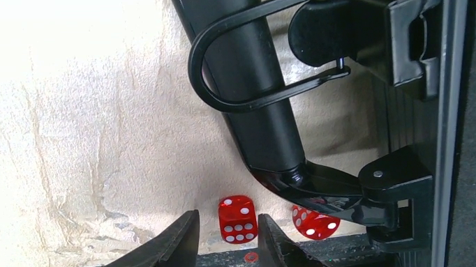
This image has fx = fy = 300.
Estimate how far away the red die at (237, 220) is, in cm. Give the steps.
Actual size: about 2.4 cm
Endpoints: (234, 196), (240, 243)
Apparent size = sqrt((240 - 234)^2 + (243 - 196)^2) = 47 px
Depth = focal length * actual size / apparent size = 300 * 2.4 / 47 = 15.3 cm
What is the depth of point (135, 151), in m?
0.132
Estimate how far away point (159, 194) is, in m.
0.147
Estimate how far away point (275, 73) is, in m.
0.095
